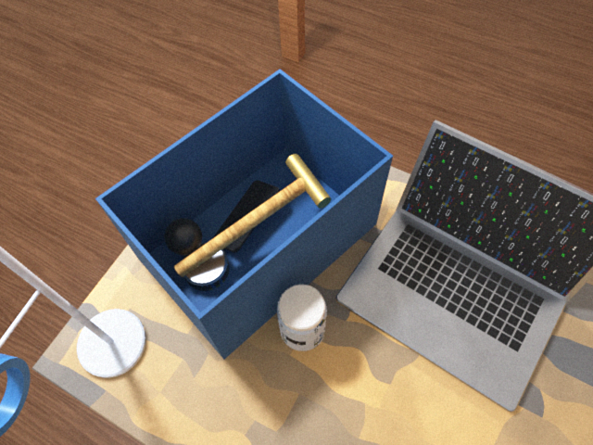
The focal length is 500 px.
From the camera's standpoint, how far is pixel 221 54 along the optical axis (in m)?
2.467

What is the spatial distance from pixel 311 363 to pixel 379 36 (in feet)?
6.708

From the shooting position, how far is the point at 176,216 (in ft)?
3.069

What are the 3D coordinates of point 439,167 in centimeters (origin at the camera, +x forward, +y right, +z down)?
(87.3, 24.5, -9.4)

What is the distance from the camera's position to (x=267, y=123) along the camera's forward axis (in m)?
0.950

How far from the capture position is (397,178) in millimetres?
1024

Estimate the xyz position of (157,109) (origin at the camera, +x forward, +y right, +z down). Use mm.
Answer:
(2305, -640, -520)

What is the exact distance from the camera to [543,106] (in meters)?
2.256

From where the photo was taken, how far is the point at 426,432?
79.5cm

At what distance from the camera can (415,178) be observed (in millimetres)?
912

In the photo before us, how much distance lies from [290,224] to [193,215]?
7.50 inches

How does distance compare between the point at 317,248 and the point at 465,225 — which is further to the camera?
the point at 465,225

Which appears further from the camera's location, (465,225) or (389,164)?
(465,225)

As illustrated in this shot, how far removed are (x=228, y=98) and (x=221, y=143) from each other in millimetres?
1515

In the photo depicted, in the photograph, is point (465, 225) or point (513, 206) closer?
point (513, 206)

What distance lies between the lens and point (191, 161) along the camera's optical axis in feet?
2.814

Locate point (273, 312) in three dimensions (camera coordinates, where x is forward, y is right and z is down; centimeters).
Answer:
(88.0, -4.0, 15.8)

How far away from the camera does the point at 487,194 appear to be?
850 mm

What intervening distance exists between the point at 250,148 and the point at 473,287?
479 mm

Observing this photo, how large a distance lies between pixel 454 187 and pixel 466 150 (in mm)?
76

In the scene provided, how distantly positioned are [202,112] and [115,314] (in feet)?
5.120
